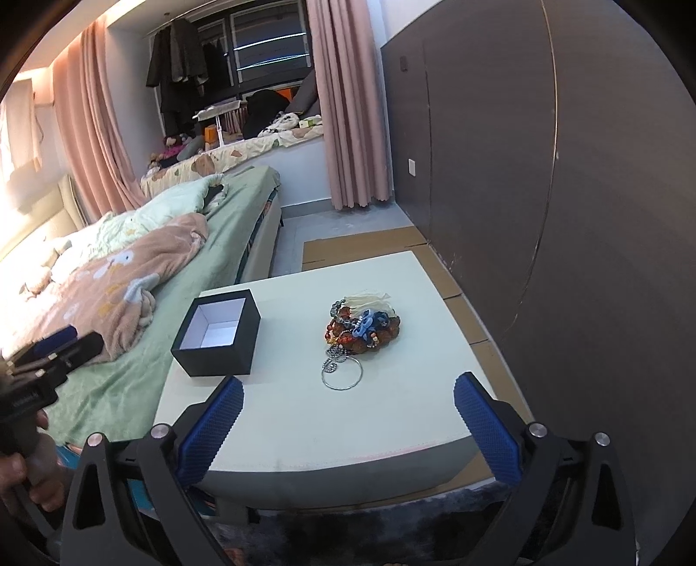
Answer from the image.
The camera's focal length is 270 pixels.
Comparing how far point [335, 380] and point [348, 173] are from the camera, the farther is point [348, 173].
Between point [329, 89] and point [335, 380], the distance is 1.67 metres.
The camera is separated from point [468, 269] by 0.98 metres.
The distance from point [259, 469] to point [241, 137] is 2.28 metres.
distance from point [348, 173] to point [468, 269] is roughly 1.08 metres
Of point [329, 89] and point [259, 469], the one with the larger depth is point [329, 89].
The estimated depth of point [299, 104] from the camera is 1.63 metres.
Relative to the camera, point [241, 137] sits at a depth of 1.77 metres.
